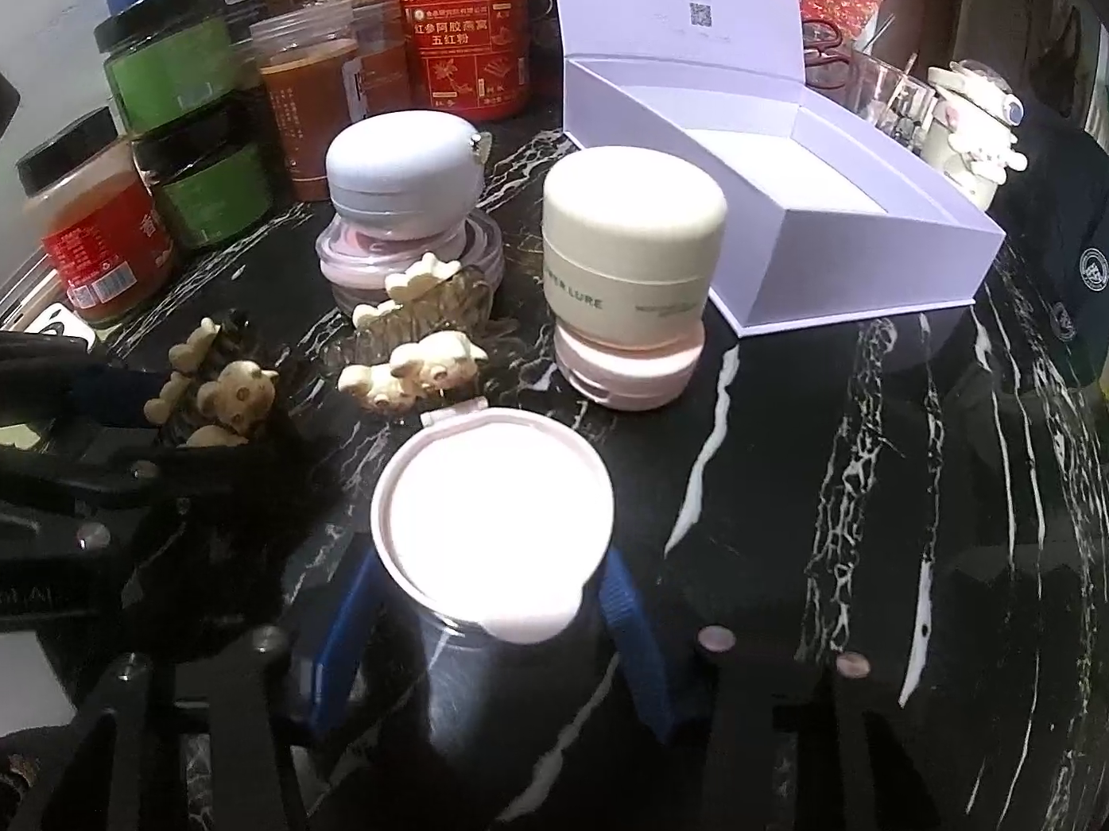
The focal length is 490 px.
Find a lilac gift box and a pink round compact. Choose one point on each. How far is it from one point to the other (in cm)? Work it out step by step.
Lilac gift box: pixel (681, 32), depth ≈ 25.2 cm
Pink round compact: pixel (623, 380), depth ≈ 14.2 cm
Offset in the image plane ≈ 28.6 cm
Depth offset = 25.2 - 14.2 = 11.0 cm
Total distance = √(offset in the image plane² + depth offset²) = √(28.6² + 11.0²) = 30.6 cm
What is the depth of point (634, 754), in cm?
9.5
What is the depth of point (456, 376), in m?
0.126
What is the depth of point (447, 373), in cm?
12.3
